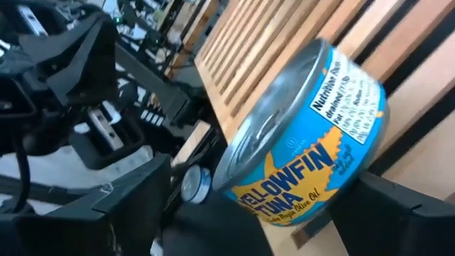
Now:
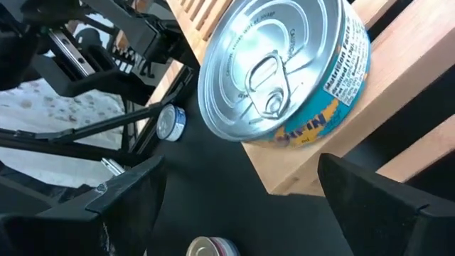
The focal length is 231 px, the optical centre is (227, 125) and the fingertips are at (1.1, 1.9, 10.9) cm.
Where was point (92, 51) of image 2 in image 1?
[122, 123]
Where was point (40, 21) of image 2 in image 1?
[81, 103]
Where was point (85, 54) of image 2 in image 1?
[116, 126]
